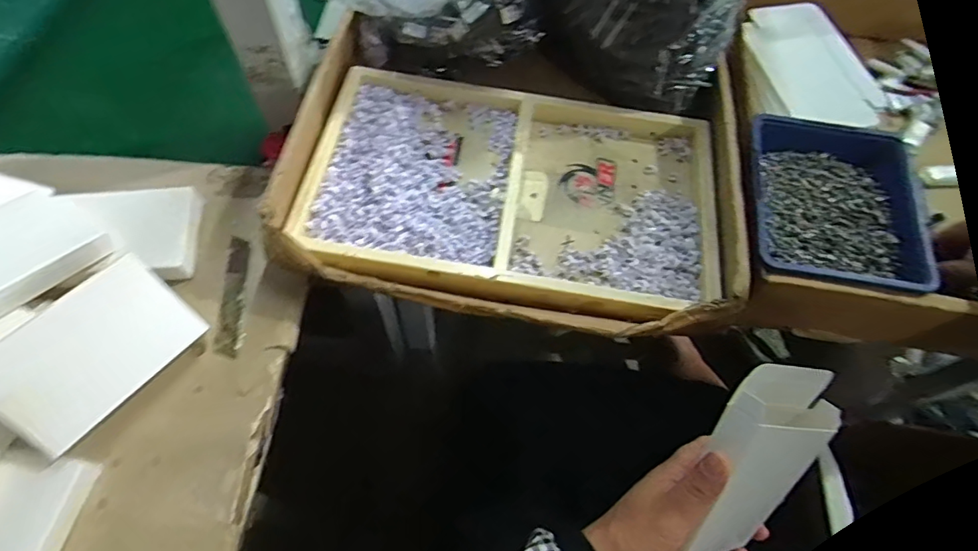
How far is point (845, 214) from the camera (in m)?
0.383
